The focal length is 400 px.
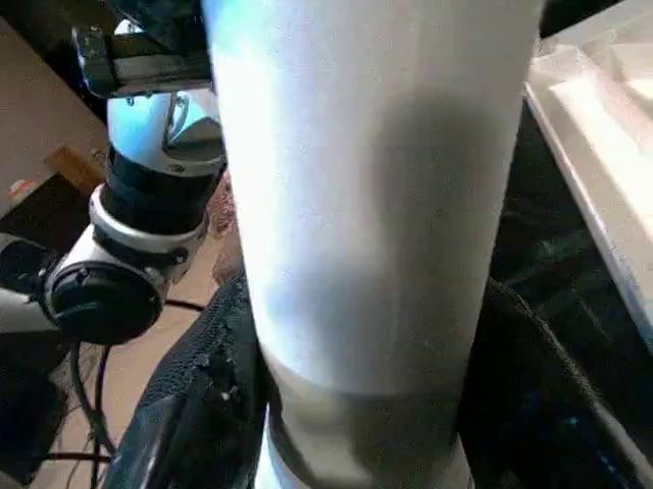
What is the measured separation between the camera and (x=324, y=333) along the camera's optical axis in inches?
2.53

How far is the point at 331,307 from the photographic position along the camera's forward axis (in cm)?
6.2

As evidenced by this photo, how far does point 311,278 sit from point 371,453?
0.039 meters

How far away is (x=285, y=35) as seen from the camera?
1.82 inches

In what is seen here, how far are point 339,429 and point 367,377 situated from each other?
0.045ft

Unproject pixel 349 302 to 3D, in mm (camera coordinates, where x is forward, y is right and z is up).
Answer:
(61, 3, -8)

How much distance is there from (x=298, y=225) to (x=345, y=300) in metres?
0.013

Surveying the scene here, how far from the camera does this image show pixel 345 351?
6.5 cm

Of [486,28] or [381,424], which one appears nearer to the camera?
[486,28]

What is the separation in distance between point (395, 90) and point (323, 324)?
1.41 inches

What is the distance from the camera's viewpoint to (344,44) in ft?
0.149

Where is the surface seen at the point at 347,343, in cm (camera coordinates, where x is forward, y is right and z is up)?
(6.4, 0.3, -1.5)

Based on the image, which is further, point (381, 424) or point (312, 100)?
point (381, 424)

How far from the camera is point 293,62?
0.047 m

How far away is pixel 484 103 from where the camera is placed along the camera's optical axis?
0.161ft

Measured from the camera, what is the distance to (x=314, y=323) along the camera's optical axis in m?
0.064

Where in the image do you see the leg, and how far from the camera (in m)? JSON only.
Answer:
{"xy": [379, 204], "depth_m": 0.053}
